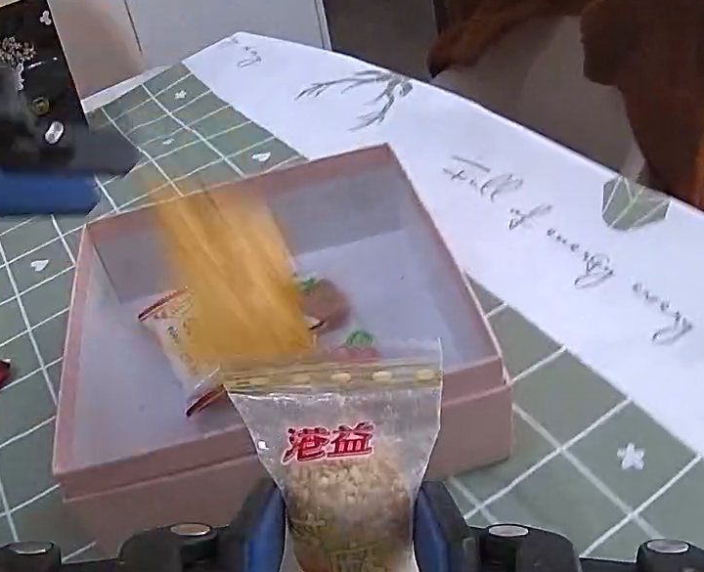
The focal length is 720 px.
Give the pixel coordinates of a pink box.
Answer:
(102, 458)

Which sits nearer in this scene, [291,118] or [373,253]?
[373,253]

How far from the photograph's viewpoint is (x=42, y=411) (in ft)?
1.352

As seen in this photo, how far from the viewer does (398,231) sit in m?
0.476

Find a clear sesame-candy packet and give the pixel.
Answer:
(351, 477)

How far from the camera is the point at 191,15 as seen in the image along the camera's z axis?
1.478 metres

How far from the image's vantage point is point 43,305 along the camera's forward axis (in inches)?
19.47

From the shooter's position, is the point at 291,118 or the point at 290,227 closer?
the point at 290,227

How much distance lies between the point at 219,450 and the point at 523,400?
0.158 m

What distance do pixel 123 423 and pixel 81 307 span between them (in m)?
0.069

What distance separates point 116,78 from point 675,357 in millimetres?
881

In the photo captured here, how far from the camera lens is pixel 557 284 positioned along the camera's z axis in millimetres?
425

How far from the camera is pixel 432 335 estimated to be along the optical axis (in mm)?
408

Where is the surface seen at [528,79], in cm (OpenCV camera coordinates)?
(27.6, -32.5, 109.4)

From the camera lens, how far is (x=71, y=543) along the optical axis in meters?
0.335

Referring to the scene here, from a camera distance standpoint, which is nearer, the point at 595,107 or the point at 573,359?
the point at 573,359

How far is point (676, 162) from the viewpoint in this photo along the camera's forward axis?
913mm

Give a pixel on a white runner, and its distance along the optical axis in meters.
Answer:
(630, 272), 0.418 meters

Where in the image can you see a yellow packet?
[239,272]

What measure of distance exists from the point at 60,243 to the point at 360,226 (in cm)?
25.2

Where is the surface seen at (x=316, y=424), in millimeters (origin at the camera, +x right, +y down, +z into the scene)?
(-6, 25, 130)
